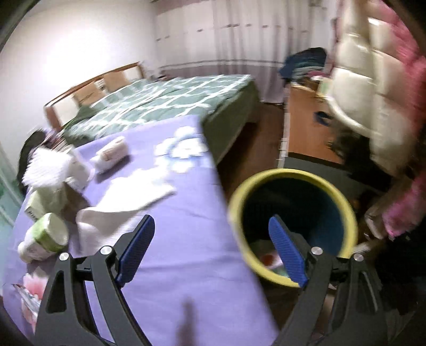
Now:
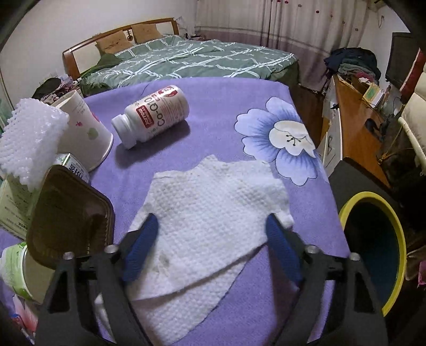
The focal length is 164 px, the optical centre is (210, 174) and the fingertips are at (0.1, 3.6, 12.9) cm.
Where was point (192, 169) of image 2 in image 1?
[128, 177]
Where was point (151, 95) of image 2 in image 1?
[109, 145]
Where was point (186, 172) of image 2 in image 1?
[125, 178]
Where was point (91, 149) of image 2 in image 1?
[81, 176]
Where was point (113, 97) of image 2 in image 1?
[89, 147]
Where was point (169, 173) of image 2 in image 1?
[117, 179]
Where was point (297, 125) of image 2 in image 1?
[193, 140]
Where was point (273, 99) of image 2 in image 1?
[180, 129]
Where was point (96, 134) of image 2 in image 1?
[83, 168]
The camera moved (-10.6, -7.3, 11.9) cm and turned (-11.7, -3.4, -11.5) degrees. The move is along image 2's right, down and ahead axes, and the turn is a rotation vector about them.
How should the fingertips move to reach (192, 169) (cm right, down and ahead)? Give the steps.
Match in image 1: (128, 177)
Lens distortion: too large to triangulate
Depth ≈ 14.6 cm
Right of the camera = (x - centre x) * depth / focal length = (192 - 210) * 14.6 / 164 = -1.6 cm
Down from the camera = (y - centre y) * depth / focal length = (169 - 174) * 14.6 / 164 = -0.4 cm
From the fingertips = (right, down, depth) - fingertips = (-1.6, -0.4, 14.6) - (0.1, 3.6, 12.9) = (-1.7, -4.0, 1.7) cm
Would closing now pinch that exact spot? no
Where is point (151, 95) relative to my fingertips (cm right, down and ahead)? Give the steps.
Match in image 1: (109, 145)
Lens distortion: too large to triangulate
Depth ≈ 15.3 cm
Right of the camera ≈ -6.3 cm
Down from the camera ≈ -8.5 cm
From the fingertips = (right, down, depth) - fingertips = (-6.3, -8.5, 15.3) - (0.1, 3.6, 12.9) = (-6.4, -12.1, 2.4) cm
Would closing now pinch that exact spot? no
